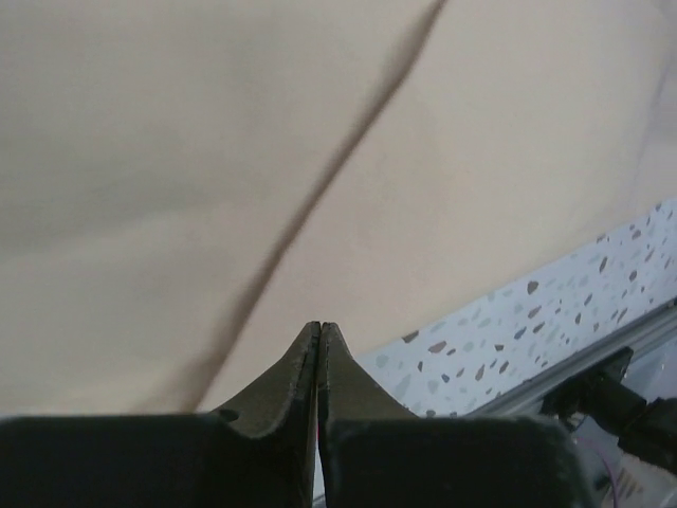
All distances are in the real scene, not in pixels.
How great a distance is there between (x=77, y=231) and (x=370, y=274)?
6.57 inches

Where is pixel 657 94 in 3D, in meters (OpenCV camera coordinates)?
(0.280, -0.146, 0.366)

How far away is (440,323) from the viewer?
0.34 m

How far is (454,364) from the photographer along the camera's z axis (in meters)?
0.38

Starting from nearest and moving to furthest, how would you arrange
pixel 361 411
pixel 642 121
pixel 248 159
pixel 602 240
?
pixel 361 411, pixel 248 159, pixel 642 121, pixel 602 240

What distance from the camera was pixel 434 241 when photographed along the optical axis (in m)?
0.29

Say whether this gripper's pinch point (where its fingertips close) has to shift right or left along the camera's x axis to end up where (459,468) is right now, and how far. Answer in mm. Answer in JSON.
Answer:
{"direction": "right", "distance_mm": 17}

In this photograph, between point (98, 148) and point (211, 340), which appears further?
point (211, 340)

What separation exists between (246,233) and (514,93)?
19.9 cm

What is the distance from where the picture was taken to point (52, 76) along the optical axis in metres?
0.15

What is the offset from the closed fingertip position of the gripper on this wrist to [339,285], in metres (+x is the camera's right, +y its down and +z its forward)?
(0.004, -0.007, 0.117)

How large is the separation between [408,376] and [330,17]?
0.900 ft

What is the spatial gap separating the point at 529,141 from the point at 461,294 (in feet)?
0.40

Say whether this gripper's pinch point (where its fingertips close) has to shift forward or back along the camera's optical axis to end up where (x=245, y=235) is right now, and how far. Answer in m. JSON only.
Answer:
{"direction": "forward", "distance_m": 0.070}

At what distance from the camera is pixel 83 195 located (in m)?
0.17

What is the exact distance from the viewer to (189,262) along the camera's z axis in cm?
20.8

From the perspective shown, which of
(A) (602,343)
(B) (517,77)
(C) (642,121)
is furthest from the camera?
(A) (602,343)

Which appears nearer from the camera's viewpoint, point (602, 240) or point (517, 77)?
point (517, 77)

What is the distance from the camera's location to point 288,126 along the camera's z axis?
0.20 meters

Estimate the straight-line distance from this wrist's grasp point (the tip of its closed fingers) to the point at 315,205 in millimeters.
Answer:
99

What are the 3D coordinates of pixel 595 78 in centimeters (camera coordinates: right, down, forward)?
(18.9, -13.5, 30.9)

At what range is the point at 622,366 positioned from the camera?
0.62 m

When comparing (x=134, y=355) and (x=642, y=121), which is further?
(x=642, y=121)

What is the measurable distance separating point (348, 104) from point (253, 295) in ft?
0.39

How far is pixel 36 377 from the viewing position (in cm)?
19.2

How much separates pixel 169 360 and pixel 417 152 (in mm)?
187

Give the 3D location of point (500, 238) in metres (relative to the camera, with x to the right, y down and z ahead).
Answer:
(0.115, -0.014, 0.303)
